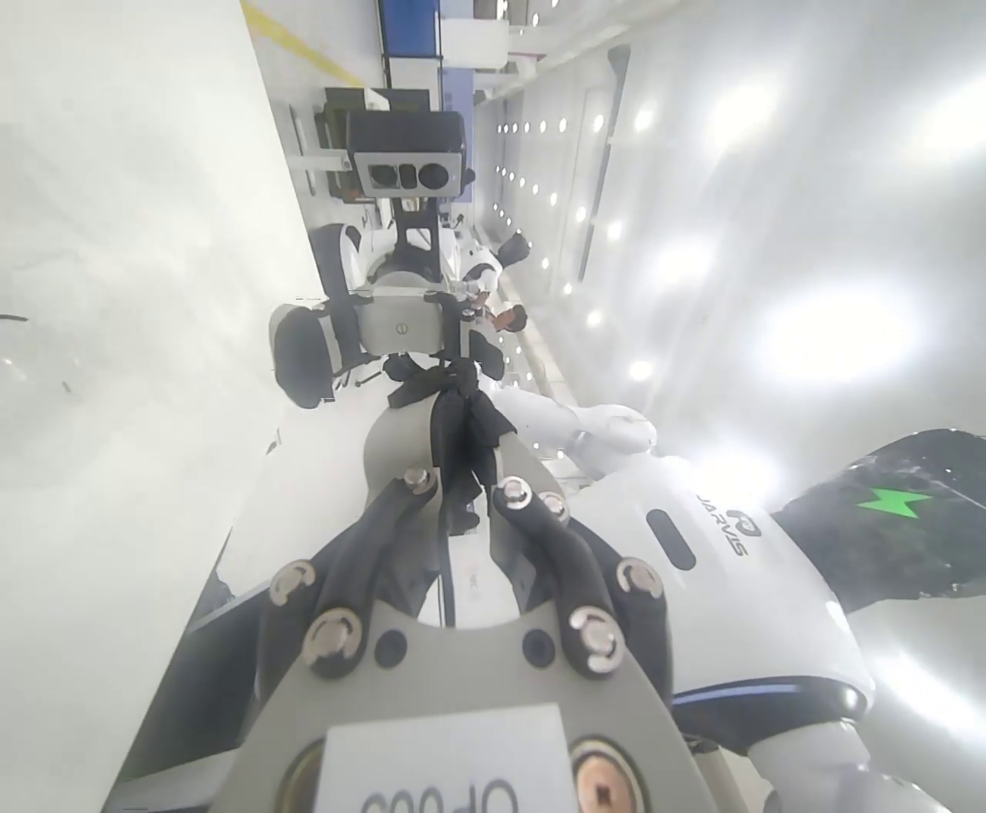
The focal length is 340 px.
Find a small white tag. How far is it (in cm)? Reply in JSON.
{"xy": [504, 761], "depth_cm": 4.5}
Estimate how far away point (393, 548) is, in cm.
8.0
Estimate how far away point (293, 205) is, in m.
0.59
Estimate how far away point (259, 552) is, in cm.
158.2
